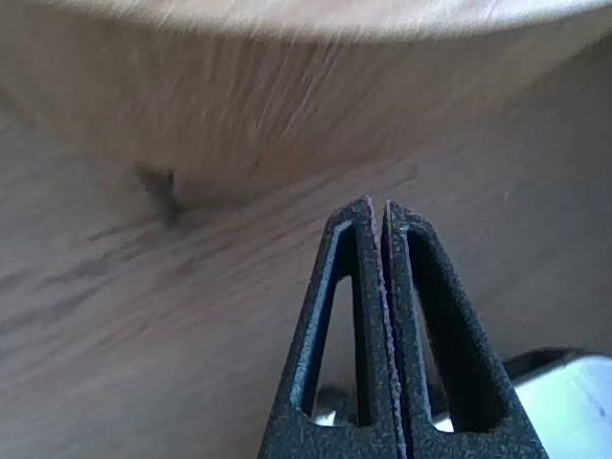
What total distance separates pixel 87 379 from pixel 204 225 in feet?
0.67

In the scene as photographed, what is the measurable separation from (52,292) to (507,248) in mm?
505

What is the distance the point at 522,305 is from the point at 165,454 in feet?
1.40

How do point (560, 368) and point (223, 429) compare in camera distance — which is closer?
point (560, 368)

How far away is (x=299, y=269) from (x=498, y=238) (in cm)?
23.1

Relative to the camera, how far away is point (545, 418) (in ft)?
1.60

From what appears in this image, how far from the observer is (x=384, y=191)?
0.77 meters

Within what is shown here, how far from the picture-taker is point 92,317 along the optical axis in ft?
2.37

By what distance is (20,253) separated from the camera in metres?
0.72

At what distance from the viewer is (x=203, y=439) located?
718 millimetres

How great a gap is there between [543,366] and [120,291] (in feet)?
1.45

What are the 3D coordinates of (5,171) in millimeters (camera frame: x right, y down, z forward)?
(-323, -62, 732)

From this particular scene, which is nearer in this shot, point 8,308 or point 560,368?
point 560,368

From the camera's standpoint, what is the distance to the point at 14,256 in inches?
28.45

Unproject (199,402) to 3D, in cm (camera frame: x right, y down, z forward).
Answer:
(-11.5, 18.4, 72.2)

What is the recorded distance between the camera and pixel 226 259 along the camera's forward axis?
74.4 centimetres

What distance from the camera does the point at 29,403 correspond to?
70.6cm

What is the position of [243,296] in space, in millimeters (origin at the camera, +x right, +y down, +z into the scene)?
(-70, 73, 741)

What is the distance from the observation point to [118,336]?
2.371ft

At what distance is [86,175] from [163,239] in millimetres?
110
